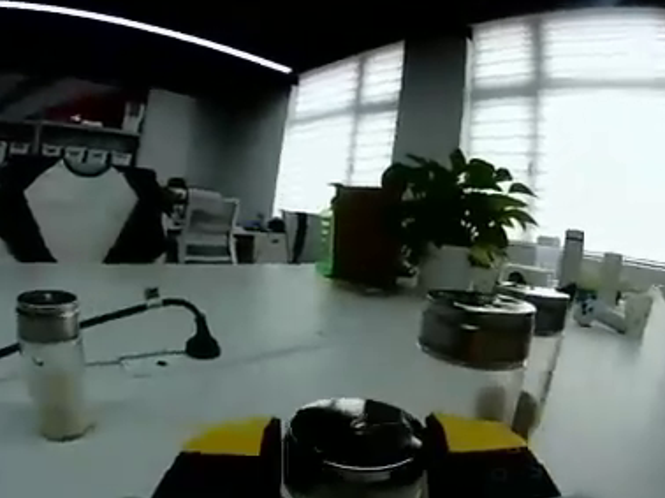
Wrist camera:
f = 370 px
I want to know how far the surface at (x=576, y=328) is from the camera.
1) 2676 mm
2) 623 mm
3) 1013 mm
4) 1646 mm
2)
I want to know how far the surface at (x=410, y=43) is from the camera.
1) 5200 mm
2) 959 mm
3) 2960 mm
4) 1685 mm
3)
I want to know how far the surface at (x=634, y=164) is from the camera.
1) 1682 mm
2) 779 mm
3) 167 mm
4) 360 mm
1)
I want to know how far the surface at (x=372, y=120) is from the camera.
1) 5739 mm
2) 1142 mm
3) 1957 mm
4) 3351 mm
4)
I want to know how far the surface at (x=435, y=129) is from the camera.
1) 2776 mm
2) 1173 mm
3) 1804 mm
1)
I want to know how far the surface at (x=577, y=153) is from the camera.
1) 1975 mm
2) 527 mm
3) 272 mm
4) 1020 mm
1)
